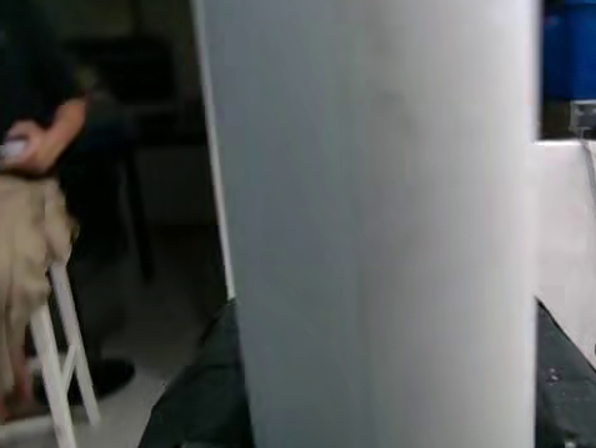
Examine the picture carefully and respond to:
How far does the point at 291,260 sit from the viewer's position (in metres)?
0.06

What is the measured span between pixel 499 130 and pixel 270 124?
1.02 inches

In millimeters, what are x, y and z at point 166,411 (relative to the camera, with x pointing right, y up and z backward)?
(-17, -24, -65)

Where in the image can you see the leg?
(370, 247)

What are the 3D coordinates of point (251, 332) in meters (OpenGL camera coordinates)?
(-0.006, -0.014, -0.064)

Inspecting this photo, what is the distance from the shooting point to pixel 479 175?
0.06m

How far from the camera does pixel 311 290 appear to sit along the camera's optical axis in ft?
0.20

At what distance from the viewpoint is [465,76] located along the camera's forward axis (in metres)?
0.05

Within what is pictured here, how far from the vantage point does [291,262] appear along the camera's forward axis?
60 mm

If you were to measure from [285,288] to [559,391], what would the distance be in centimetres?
3.7

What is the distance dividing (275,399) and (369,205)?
0.03 m

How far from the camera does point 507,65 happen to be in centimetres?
5.6

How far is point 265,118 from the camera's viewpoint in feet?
0.19

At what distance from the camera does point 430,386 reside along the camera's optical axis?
58mm

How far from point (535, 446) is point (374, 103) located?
4.5 cm

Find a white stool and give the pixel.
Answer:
(56, 401)
